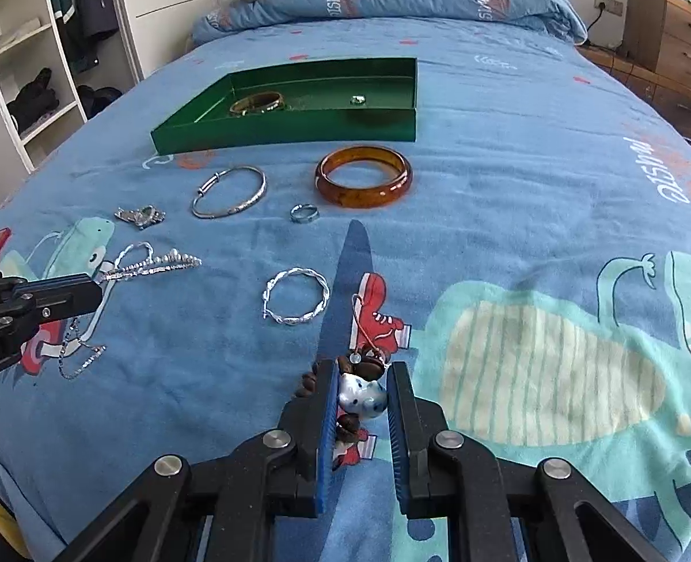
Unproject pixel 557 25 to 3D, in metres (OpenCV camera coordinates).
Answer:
(0.763, -0.942, 0.875)

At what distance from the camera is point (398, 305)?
194 mm

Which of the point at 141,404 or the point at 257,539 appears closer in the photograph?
the point at 257,539

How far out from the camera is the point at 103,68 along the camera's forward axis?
1.163 metres

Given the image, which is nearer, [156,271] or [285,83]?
[156,271]

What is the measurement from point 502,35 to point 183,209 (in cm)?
100.9

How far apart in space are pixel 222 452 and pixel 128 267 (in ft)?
0.592

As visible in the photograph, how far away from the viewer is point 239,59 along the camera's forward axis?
70.3cm

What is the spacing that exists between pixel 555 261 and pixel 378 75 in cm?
39.2

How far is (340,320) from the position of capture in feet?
0.634

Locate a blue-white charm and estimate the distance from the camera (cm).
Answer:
[361,393], 10.9 cm

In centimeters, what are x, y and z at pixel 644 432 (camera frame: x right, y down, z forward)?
(15.5, 8.0, 12.3)

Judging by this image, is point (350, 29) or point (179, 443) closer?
point (179, 443)

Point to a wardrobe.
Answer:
[37,23]

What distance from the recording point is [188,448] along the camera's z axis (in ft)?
0.509

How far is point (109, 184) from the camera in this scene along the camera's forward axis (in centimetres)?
35.0

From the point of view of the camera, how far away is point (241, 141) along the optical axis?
0.338 meters

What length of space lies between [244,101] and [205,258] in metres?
0.285

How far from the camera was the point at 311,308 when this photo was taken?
20.0 cm
